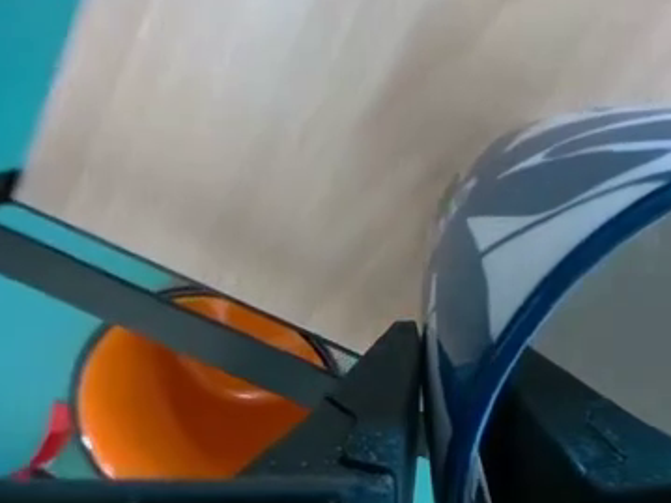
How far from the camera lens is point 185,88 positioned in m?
0.17

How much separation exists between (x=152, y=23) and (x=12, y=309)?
24.2cm

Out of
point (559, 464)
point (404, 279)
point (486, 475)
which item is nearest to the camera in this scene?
point (559, 464)

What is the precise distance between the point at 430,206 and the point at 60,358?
0.27 meters

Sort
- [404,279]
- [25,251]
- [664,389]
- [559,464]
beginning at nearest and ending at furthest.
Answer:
[559,464] < [664,389] < [25,251] < [404,279]

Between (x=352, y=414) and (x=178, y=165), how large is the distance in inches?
4.58

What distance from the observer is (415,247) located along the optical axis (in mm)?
174

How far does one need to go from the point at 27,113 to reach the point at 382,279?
0.23 metres

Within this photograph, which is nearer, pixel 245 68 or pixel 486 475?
pixel 486 475

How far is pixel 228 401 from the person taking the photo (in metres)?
0.35

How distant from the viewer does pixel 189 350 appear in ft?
0.51

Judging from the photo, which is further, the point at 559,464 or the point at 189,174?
the point at 189,174

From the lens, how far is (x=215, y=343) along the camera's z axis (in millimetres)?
155

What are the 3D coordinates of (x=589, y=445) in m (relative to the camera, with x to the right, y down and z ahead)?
(0.027, 0.021, 0.062)

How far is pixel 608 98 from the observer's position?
16.1 cm

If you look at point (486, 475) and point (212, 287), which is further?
point (212, 287)

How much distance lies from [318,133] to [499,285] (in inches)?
3.84

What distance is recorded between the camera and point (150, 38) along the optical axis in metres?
0.16

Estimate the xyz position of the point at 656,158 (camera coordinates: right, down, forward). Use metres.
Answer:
(0.043, -0.013, 0.078)

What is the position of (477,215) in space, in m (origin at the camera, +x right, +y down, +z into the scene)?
(0.026, -0.006, 0.108)

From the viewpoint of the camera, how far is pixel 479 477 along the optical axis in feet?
0.25

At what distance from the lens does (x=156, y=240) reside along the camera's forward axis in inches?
6.95

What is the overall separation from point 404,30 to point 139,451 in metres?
0.23
